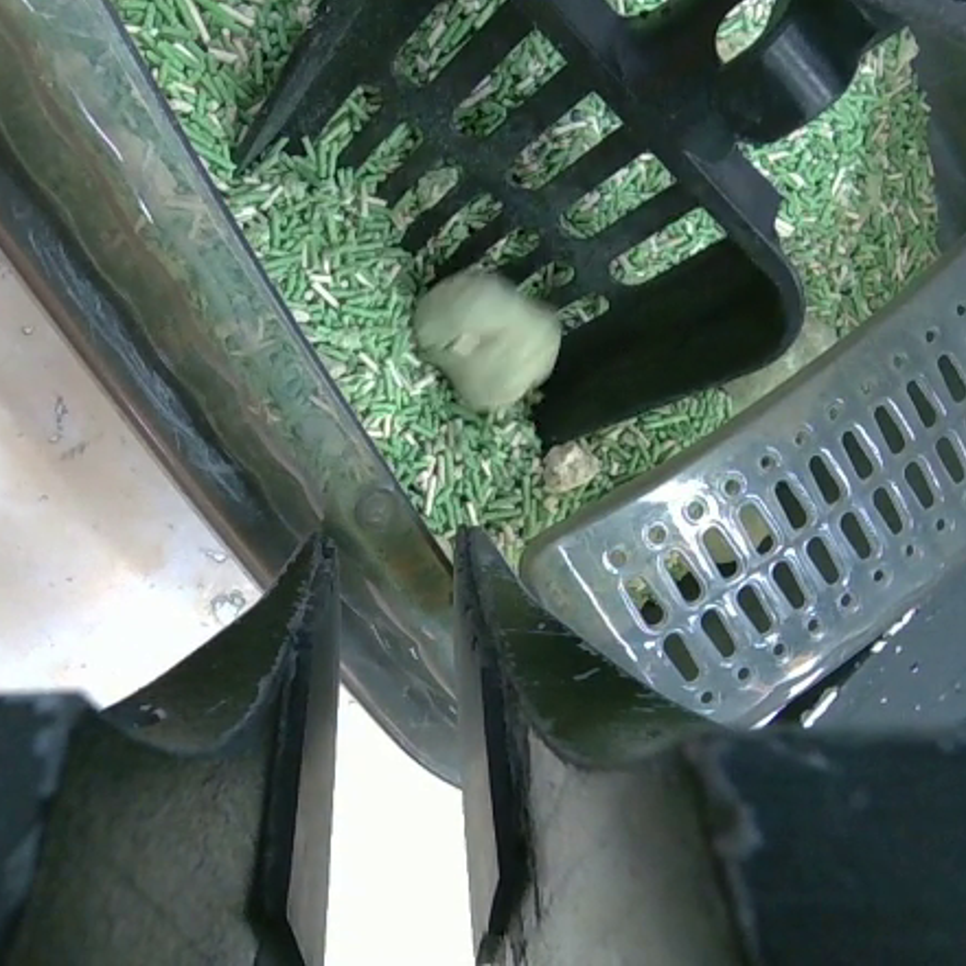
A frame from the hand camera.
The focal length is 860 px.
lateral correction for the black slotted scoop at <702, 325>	Right.
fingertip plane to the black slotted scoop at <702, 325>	2 in.
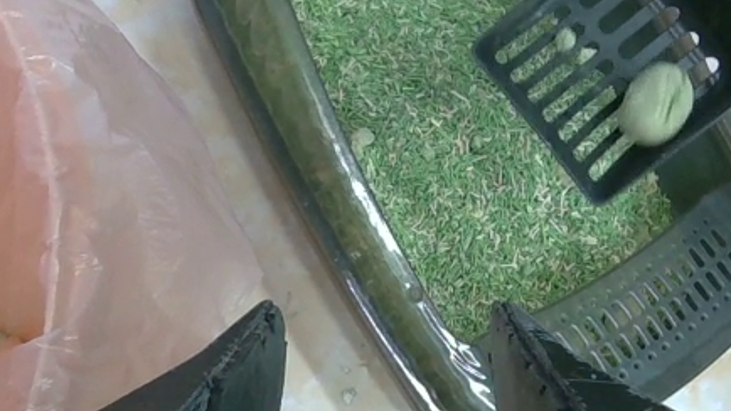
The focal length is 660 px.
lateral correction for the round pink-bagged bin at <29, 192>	Left.
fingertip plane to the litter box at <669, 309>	5 in.
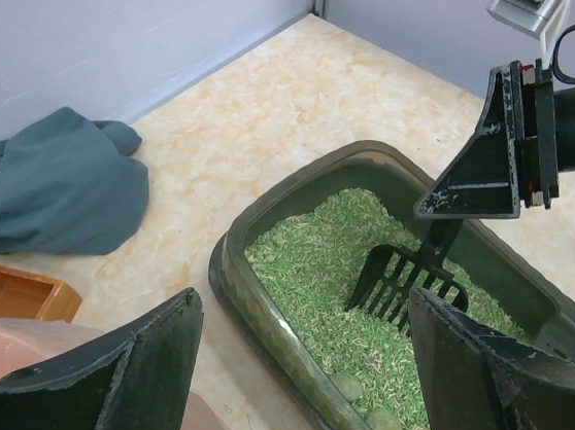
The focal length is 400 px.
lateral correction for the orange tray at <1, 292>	Left.
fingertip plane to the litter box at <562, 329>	4 in.
